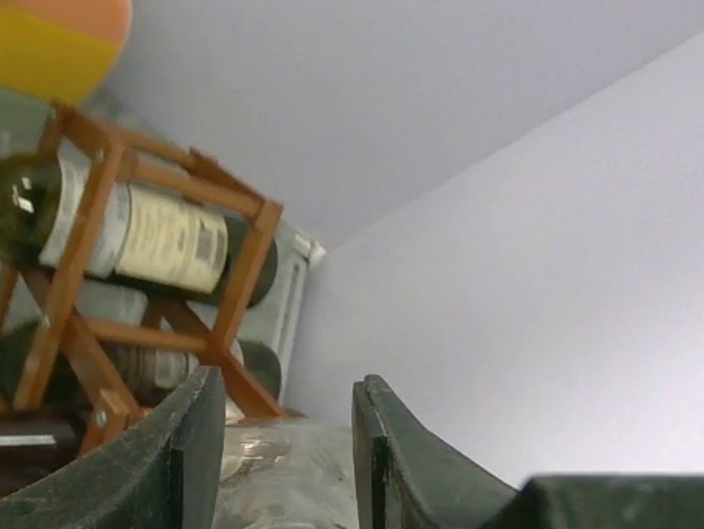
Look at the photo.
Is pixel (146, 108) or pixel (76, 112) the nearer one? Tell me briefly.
Pretty sure it's pixel (76, 112).
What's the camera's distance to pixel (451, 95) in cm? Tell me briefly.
Maybe 67.8 centimeters.
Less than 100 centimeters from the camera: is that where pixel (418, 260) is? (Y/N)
Y.
